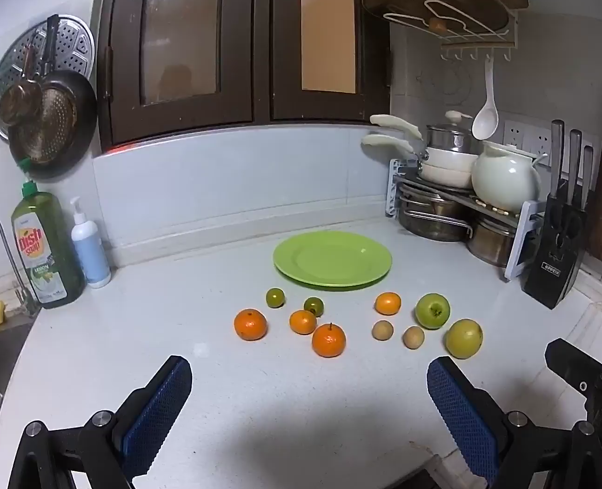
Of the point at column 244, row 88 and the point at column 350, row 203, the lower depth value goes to the point at column 244, row 88.
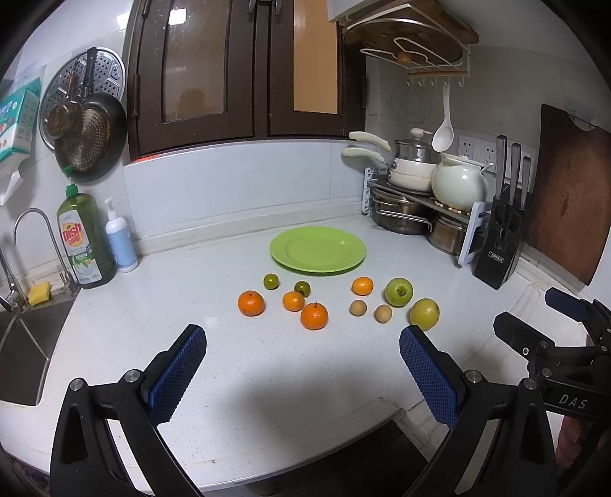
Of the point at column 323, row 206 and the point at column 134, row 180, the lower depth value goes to the point at column 134, row 180.
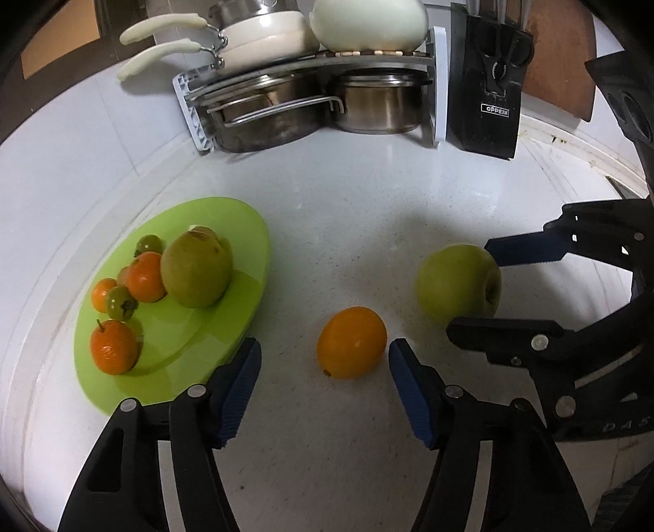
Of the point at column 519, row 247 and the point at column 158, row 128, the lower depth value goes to the point at column 519, row 247.
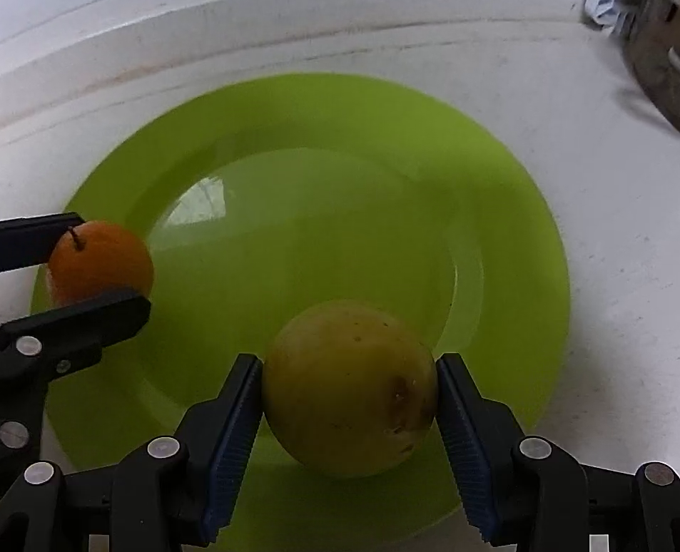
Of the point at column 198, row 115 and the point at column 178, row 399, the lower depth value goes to the point at column 178, row 399.
